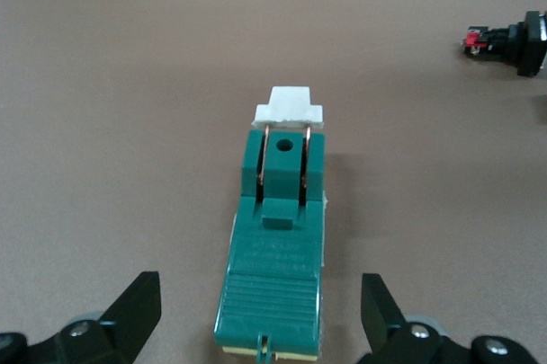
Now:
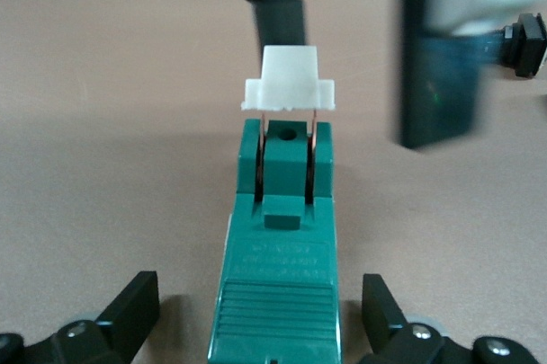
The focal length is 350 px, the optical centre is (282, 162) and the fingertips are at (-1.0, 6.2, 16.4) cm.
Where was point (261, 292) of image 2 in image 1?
[257, 282]
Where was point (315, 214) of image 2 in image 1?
[306, 216]
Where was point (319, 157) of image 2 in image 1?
[312, 166]
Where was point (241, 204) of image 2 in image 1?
[244, 206]
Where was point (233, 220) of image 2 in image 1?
[237, 219]
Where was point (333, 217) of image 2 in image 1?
[322, 218]
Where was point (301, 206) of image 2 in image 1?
[295, 208]
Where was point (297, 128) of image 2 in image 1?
[294, 140]
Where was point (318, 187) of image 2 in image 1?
[311, 192]
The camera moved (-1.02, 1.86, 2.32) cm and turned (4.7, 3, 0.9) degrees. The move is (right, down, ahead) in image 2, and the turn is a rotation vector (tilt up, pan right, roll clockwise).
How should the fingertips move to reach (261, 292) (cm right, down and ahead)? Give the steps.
Match in image 1: (257, 282)
Lens distortion: small
With the camera's turn undone = (257, 282) rotated by (-4.7, -3, -0.9) degrees = (240, 316)
Parallax in y = 316 − 292 = 24 px
Pixels from centre = 316 − 162 = 154 px
Depth = (focal length × move down − pixels from centre × move ahead) / parallax = (350 × 1.86 − 154 × 2.32) / 24 = (651 − 357.28) / 24 = 293.72 / 24 = 12.2 cm
Right of the camera = (x − centre x) × depth / focal length = (261 − 282) × 12.2 / 350 = -0.7 cm
Down from the camera = (y − centre y) × depth / focal length = (292 − 162) × 12.2 / 350 = 4.5 cm
Offset = (right, down, depth) − fingertips = (-0.7, 4.5, 12.2) − (-1.0, 6.2, 16.4) = (0.3, -1.7, -4.2) cm
Is that point where the fingertips would close? no
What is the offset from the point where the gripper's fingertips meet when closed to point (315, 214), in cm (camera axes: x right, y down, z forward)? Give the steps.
Match in image 1: (306, 216)
Lens distortion: small
With the camera's turn undone = (306, 216) rotated by (-4.7, -3, -0.9) degrees = (289, 245)
Parallax in y = 245 − 214 = 31 px
Pixels from centre = 245 − 162 = 83 px
Depth = (focal length × move down − pixels from centre × move ahead) / parallax = (350 × 1.86 − 83 × 2.32) / 31 = (651 − 192.56) / 31 = 458.44 / 31 = 14.8 cm
Right of the camera = (x − centre x) × depth / focal length = (315 − 282) × 14.8 / 350 = 1.4 cm
Down from the camera = (y − centre y) × depth / focal length = (214 − 162) × 14.8 / 350 = 2.2 cm
Offset = (right, down, depth) − fingertips = (1.4, 2.2, 14.8) − (-1.0, 6.2, 16.4) = (2.4, -4.0, -1.6) cm
Is that point where the fingertips would close? no
